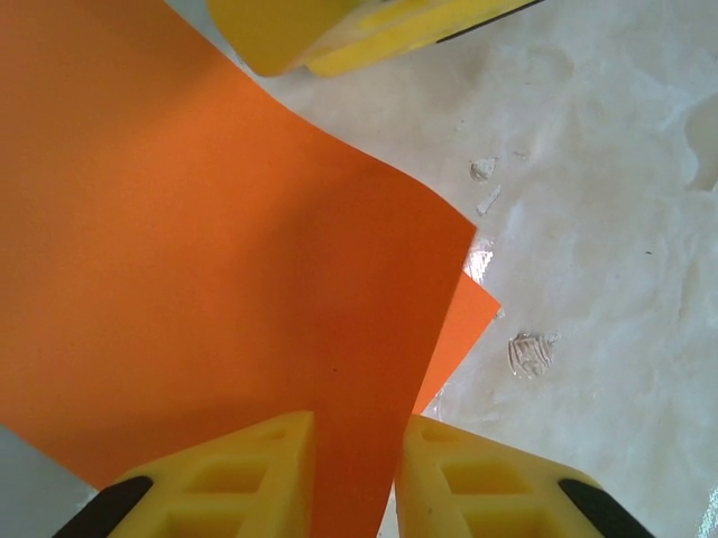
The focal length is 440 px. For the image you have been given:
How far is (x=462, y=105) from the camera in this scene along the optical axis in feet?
0.428

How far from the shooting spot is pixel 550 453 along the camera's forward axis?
0.134 meters

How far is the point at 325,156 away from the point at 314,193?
0.011 metres

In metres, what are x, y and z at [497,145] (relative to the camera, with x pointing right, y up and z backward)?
(0.044, 0.039, -0.133)

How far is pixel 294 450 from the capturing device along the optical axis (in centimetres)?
7.4

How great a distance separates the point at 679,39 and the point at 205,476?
202 mm

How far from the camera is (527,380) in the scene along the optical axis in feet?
0.434

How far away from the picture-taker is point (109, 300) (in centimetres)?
9.9

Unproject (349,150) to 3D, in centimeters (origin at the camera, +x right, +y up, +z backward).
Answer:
(-0.1, 3.3, -11.8)

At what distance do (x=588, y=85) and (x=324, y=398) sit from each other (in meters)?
0.130

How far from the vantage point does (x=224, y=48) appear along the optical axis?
4.41 inches

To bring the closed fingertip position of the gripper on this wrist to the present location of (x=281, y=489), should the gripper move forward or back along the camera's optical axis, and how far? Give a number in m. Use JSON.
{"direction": "back", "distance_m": 0.031}

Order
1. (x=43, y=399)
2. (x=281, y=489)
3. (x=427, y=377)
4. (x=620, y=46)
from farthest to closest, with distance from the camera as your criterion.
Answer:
(x=620, y=46), (x=427, y=377), (x=43, y=399), (x=281, y=489)

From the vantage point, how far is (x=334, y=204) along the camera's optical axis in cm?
11.5

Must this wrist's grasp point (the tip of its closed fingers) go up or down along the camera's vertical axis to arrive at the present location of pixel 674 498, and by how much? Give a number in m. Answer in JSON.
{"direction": "down", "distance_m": 0.041}

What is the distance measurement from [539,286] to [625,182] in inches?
1.97

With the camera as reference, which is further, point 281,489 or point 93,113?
point 93,113

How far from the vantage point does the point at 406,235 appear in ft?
0.395

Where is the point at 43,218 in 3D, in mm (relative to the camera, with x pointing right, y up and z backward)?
(-68, 12, -97)

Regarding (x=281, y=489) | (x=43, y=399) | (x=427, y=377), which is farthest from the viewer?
(x=427, y=377)

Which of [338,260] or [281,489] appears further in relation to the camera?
[338,260]

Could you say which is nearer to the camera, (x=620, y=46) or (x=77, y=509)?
(x=77, y=509)

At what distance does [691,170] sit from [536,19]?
0.078 meters

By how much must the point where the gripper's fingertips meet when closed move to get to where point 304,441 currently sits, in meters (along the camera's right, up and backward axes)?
(-0.009, 0.004, 0.015)

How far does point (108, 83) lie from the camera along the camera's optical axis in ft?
0.336

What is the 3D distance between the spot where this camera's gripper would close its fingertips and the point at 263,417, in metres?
0.025

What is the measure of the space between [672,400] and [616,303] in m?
0.041
